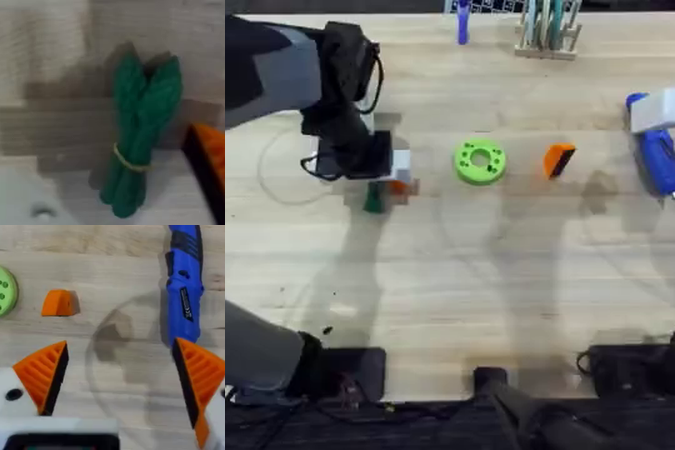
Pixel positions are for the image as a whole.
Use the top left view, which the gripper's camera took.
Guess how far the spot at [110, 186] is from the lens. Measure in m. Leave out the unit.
0.205

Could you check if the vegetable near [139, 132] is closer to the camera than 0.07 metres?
Nope.

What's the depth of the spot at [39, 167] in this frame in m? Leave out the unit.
0.195

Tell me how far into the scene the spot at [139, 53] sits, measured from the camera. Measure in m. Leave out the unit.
0.176

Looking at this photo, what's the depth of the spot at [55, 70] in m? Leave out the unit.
0.171

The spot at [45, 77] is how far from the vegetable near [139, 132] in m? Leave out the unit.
0.055

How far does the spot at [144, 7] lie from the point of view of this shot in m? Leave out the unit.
0.167

